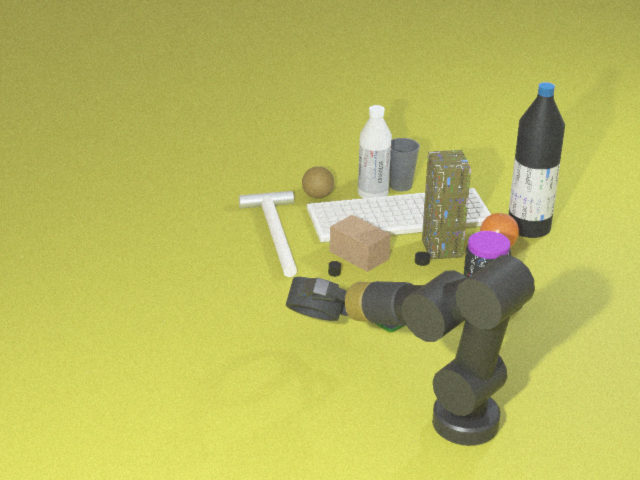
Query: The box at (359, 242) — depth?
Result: 2.36 m
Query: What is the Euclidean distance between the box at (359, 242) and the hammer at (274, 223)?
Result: 0.20 m
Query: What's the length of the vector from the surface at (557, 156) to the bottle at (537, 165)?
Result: 0.04 m
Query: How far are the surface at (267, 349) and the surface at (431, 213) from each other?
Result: 0.44 m
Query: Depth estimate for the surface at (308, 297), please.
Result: 2.09 m
